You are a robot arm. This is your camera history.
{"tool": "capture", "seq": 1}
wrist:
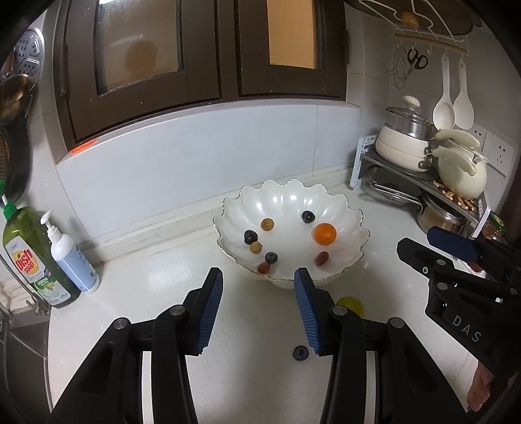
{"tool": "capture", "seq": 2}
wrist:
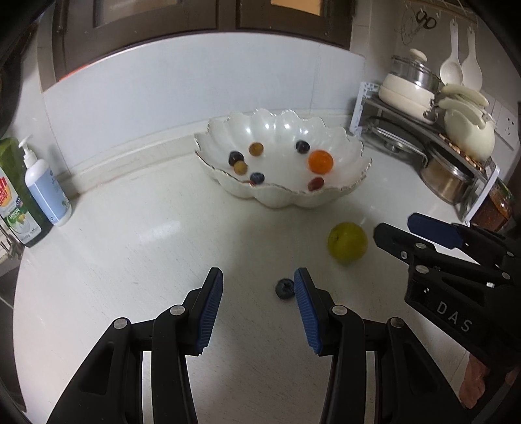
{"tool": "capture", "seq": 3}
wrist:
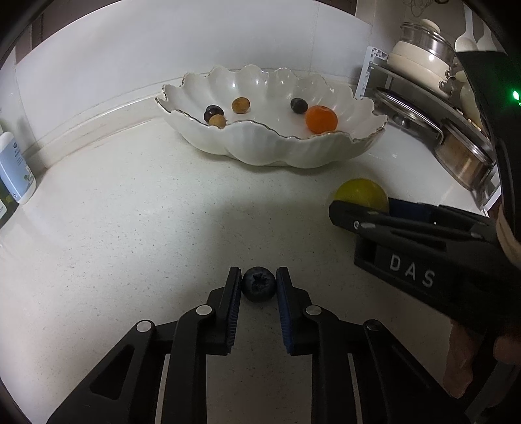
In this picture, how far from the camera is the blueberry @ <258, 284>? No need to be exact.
5 inches
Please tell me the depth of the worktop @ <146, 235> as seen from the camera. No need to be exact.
6 inches
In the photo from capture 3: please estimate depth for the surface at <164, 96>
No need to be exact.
8 inches
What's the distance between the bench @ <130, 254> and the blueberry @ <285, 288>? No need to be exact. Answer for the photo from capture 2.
8 inches
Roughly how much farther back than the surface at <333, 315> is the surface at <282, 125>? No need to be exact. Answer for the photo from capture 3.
7 inches
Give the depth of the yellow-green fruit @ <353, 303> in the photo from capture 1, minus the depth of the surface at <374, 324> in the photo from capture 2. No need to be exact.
7 inches
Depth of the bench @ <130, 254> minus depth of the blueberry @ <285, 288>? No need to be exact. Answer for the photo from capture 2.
1 inch
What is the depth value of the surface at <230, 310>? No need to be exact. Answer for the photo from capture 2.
7 inches
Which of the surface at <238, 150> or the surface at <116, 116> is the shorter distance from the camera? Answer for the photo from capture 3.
The surface at <238, 150>
